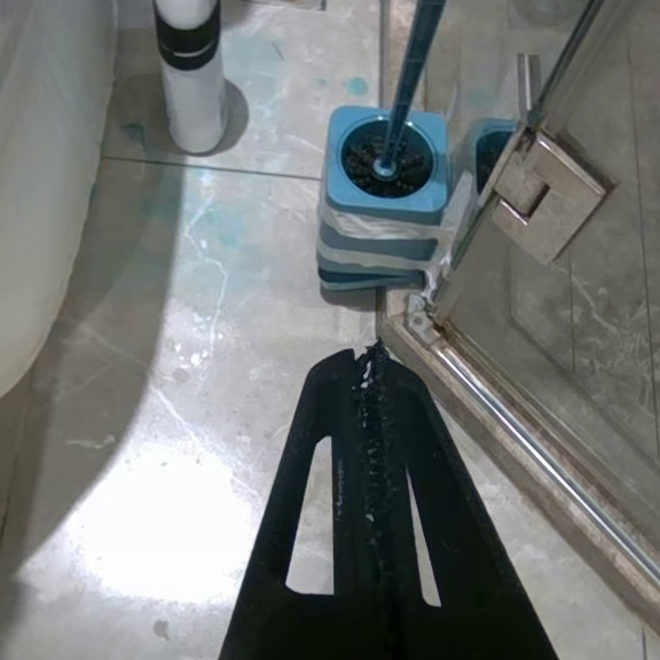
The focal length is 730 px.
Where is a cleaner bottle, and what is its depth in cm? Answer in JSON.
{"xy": [197, 133], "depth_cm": 77.2}
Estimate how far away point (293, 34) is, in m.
0.87
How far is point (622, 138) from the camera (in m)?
0.39
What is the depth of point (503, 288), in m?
0.57
